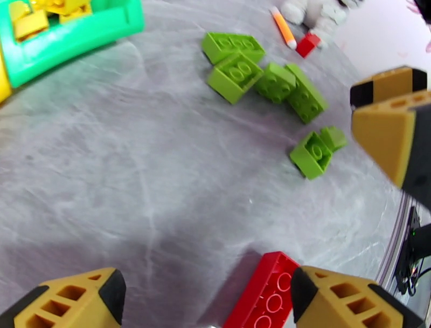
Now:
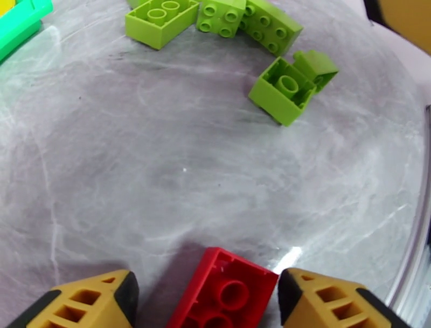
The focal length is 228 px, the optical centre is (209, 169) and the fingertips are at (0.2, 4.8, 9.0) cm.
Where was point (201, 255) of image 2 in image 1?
[259, 259]
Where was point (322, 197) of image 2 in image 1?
[325, 229]
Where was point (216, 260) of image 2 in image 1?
[276, 260]
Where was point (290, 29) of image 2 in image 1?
[321, 107]
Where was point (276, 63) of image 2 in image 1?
[311, 135]
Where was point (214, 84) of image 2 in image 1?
[268, 142]
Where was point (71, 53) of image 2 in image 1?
[158, 82]
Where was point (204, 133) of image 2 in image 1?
[262, 177]
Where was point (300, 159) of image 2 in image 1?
[314, 203]
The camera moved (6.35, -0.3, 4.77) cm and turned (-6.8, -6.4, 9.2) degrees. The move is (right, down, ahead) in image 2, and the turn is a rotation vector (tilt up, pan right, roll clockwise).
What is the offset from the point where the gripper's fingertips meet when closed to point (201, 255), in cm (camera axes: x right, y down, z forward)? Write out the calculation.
Match in image 1: (259, 259)
Lens distortion: small
With the camera's turn undone = (259, 259) rotated by (6.8, 6.4, -9.2) degrees = (296, 221)
Disparity in x = 296 − 201 = 95 px
Pixels from centre = 296 − 209 = 87 px
Depth = (focal length × move right − pixels from centre × move ahead) / disparity = (228 × 6.35 − 87 × 4.77) / 95 = (1447.8 − 414.99) / 95 = 1032.81 / 95 = 10.9 cm
Right of the camera ≈ -0.4 cm
Down from the camera ≈ 4.3 cm
From the fingertips = (right, down, depth) − fingertips = (-0.4, 4.3, 10.9) − (0.2, 4.8, 9.0) = (-0.6, -0.5, 1.9) cm
Would the fingertips close on that exact spot? no
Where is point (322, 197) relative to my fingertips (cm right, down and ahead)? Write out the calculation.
Match in image 1: (325, 229)
Lens distortion: too large to triangulate
Depth ≈ 13.0 cm
Right of the camera ≈ 7.2 cm
Down from the camera ≈ 1.8 cm
From the fingertips = (right, down, depth) − fingertips = (7.2, 1.8, 13.0) − (0.2, 4.8, 9.0) = (7.0, -3.0, 4.0) cm
Would the fingertips close on that exact spot? no
